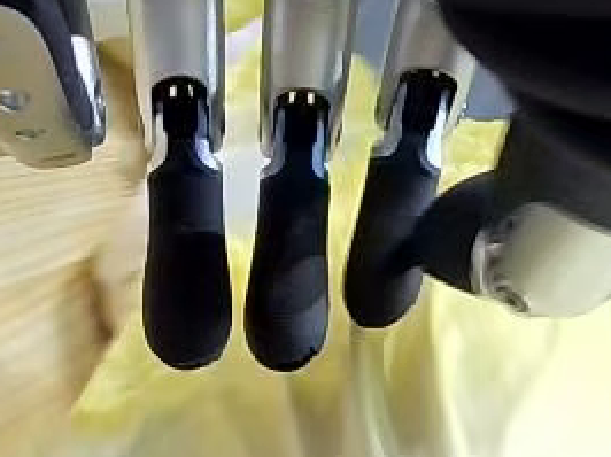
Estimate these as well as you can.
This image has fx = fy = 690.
Along the viewing direction, how far away is the spot at pixel (481, 31)?
(A) 1.8 cm
(B) 6.3 cm
(C) 1.0 cm
(D) 3.4 cm
Answer: (B) 6.3 cm
Along the viewing direction, how far away is the spot at pixel (205, 5)?
(A) 12.3 cm
(B) 6.3 cm
Answer: (A) 12.3 cm
Along the viewing direction, how far away is the spot at pixel (517, 262)?
(A) 2.4 cm
(B) 9.2 cm
(C) 5.9 cm
(D) 3.8 cm
Answer: (B) 9.2 cm
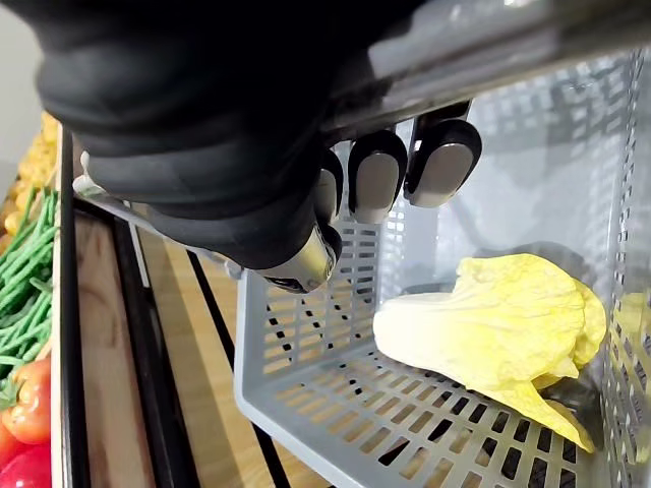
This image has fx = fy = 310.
Along the viewing direction, how far away is the spot at pixel (484, 474)?
(A) 42.7 cm
(B) 19.7 cm
(C) 29.0 cm
Answer: (B) 19.7 cm
Along the viewing direction, how far away is the spot at pixel (80, 107)?
(A) 2.6 cm
(B) 4.5 cm
(C) 7.9 cm
Answer: (B) 4.5 cm
Along the viewing direction, how far away is the spot at pixel (379, 247)?
(A) 20.7 cm
(B) 38.1 cm
Answer: (B) 38.1 cm
